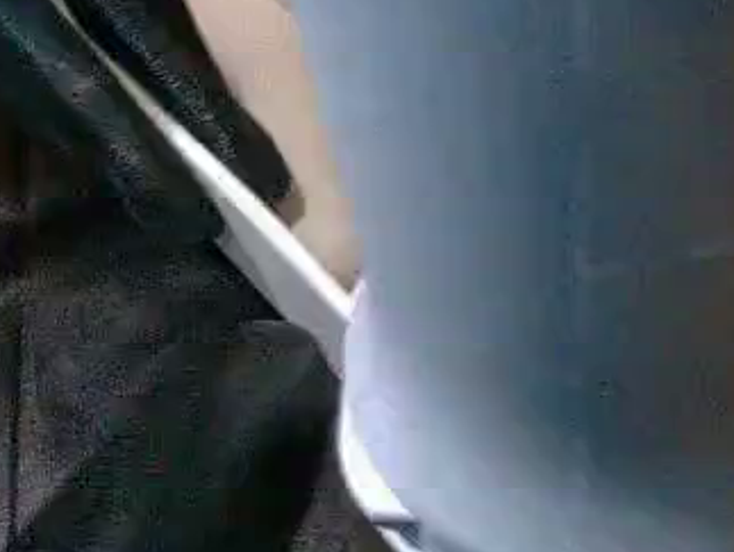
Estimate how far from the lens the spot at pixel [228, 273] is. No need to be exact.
211 millimetres

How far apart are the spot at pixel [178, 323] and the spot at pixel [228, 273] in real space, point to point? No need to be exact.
16 millimetres

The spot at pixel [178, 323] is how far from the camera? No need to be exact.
206 millimetres

